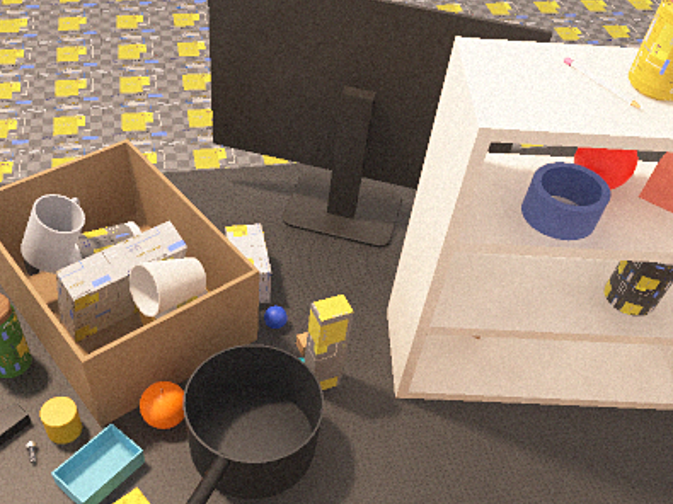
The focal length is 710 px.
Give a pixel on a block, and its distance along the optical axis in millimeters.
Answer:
(4, 424), 1013 millimeters

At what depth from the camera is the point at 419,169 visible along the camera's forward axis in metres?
1.356

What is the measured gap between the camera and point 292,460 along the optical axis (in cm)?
95.1

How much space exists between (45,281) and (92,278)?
0.839 ft

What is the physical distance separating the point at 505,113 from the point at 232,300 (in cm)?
49.4

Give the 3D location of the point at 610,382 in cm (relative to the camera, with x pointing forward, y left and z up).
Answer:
(120.5, -45.6, -21.9)

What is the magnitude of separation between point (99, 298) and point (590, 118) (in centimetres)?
72.1

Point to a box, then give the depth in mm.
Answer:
[327, 339], 1053 mm

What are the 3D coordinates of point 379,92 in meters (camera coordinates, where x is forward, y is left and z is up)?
(1.270, -0.070, 0.271)

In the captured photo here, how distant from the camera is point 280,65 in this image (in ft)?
4.191

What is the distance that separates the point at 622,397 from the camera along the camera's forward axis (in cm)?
118.5

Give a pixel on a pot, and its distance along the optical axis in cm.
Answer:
(249,424), 108.3 cm

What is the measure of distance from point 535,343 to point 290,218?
51.9 cm

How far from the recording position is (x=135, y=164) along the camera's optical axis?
50.89 inches

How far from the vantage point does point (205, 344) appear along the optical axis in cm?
111.2

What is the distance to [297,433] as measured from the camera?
1.082 meters

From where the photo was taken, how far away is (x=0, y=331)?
1.019 m
